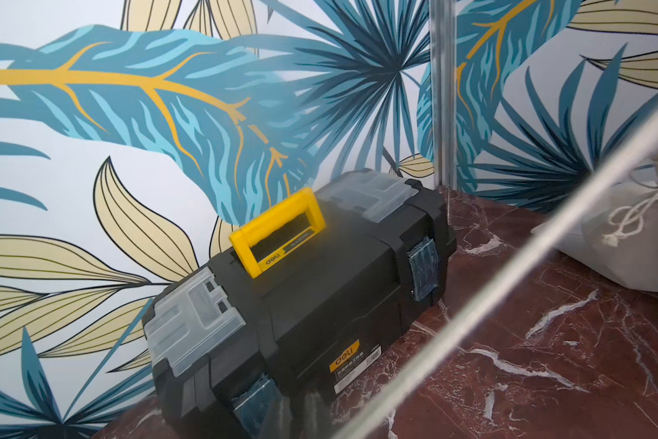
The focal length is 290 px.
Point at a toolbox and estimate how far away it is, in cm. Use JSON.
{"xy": [294, 308], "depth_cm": 30.4}
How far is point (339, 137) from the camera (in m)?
0.545
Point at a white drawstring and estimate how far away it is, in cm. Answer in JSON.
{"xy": [630, 217], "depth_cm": 25.2}
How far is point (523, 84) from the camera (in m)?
0.510
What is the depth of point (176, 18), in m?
0.360
